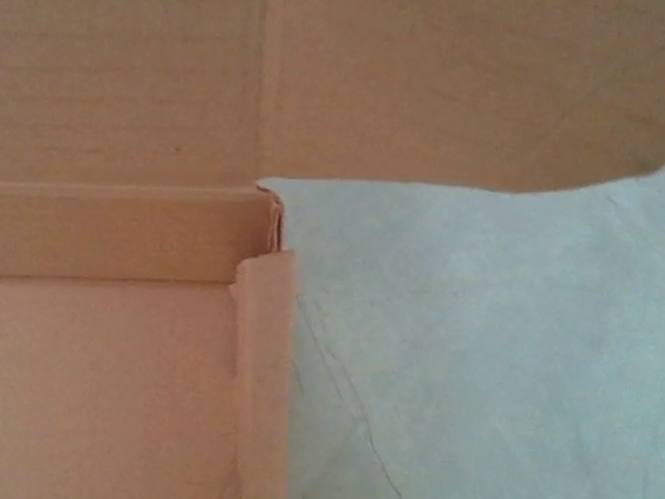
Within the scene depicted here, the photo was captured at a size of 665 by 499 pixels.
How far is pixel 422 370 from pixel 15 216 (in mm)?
77

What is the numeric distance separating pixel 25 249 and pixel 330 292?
2.18 inches

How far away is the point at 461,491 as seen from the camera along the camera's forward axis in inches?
4.83

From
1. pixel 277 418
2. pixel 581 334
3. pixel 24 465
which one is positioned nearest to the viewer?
pixel 277 418

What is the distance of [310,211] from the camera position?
12.6 cm

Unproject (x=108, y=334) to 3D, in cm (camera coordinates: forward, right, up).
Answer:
(11.6, -4.1, -1.6)

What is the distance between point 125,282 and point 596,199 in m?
0.093

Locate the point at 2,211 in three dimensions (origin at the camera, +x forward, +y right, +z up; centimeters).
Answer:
(9.4, -5.0, 0.6)

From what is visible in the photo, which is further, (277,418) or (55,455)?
(55,455)

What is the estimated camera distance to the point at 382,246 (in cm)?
12.7

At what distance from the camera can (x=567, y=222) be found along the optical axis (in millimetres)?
134

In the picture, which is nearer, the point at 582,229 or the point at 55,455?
the point at 55,455

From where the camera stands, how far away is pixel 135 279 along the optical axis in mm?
118

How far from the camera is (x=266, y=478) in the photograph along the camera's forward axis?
7.7 centimetres

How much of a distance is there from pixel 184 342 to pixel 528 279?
67mm

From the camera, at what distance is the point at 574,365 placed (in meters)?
0.130

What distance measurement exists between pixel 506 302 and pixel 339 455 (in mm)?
43

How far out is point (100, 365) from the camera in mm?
115

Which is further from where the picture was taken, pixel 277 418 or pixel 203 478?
pixel 203 478

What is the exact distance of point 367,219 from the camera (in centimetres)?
12.7

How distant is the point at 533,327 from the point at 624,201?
0.031 meters

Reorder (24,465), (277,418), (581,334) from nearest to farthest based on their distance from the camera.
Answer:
(277,418) < (24,465) < (581,334)

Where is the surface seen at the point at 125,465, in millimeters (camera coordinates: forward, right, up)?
(113, -38, -39)
